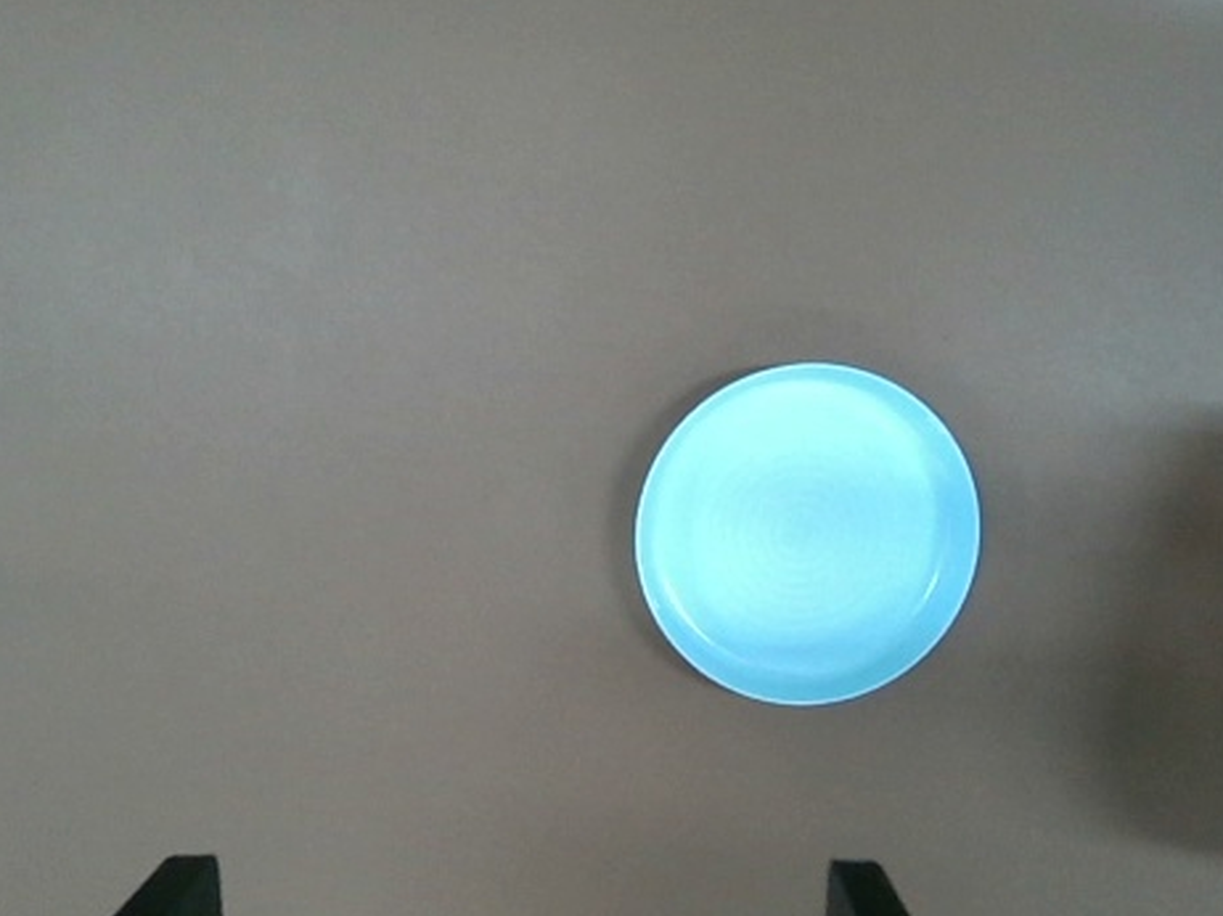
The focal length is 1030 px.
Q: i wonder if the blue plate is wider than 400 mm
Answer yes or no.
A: No.
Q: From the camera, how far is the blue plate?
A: The blue plate has a depth from the camera of 560 mm.
